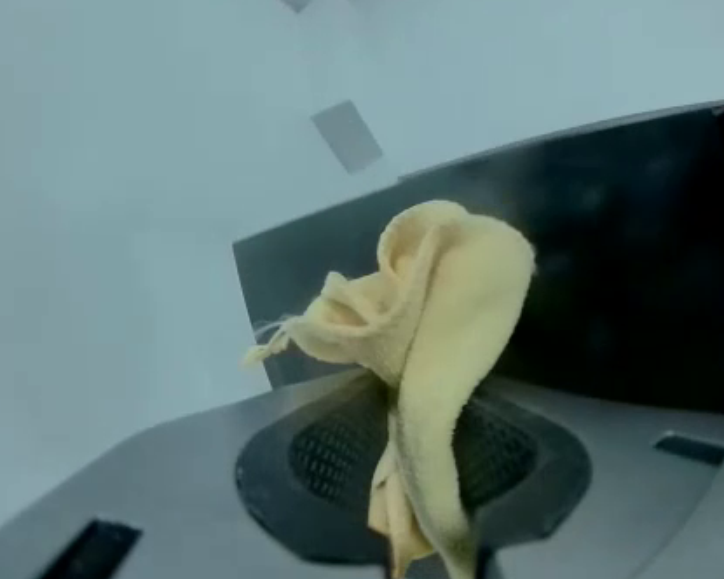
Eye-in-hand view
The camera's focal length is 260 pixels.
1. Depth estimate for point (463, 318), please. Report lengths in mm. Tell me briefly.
Roughly 81 mm from the viewpoint.
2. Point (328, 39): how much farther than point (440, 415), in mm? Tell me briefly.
Looks like 550 mm.
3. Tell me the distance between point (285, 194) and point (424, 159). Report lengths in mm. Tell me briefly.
Just about 451 mm.
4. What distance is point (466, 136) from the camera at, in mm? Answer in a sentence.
It's 670 mm away.
